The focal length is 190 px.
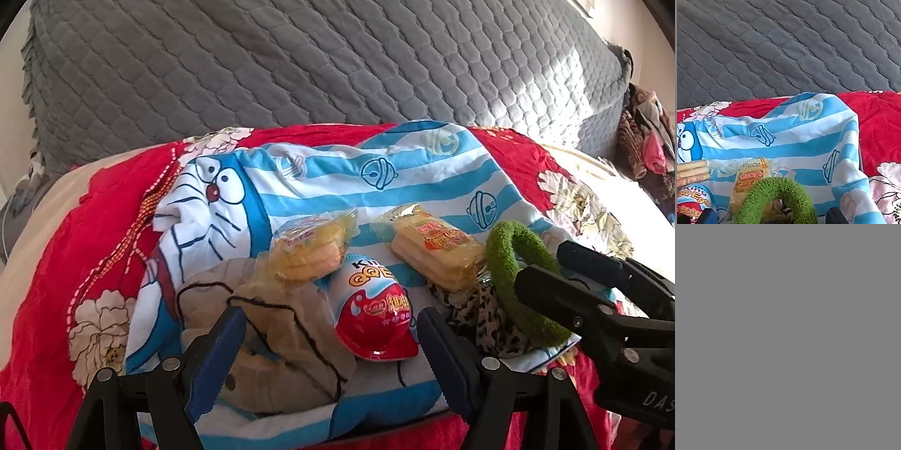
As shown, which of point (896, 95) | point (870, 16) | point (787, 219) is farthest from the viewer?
point (870, 16)

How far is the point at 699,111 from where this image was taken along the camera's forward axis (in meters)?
0.427

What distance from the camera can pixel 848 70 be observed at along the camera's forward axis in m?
0.458

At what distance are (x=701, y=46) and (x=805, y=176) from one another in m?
0.479

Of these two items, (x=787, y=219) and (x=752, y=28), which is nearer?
(x=787, y=219)

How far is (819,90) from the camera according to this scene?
48.4 cm

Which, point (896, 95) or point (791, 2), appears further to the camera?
point (791, 2)

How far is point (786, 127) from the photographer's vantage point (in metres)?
0.248

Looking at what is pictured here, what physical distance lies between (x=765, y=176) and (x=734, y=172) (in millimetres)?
76

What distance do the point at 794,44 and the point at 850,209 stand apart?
1.382 feet

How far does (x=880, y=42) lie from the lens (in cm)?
42.2

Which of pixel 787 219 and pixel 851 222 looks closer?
pixel 851 222

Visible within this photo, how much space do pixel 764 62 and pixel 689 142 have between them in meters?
0.285

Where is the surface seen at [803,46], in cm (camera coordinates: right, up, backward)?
(3.7, 16.7, -46.0)

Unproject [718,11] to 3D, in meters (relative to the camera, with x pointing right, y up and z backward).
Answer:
(-0.182, 0.293, -0.453)

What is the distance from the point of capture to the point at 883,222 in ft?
0.305

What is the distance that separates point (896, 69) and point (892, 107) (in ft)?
0.632

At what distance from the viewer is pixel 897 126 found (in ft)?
0.842

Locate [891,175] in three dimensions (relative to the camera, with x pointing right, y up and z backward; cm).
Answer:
(12.0, -6.4, -18.6)

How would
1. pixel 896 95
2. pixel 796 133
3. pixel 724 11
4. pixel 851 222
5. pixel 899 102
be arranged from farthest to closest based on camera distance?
pixel 724 11 → pixel 896 95 → pixel 899 102 → pixel 796 133 → pixel 851 222

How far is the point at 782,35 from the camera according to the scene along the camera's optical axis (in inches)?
18.03

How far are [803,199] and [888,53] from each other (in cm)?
44.9

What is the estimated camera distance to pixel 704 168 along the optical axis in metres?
0.208
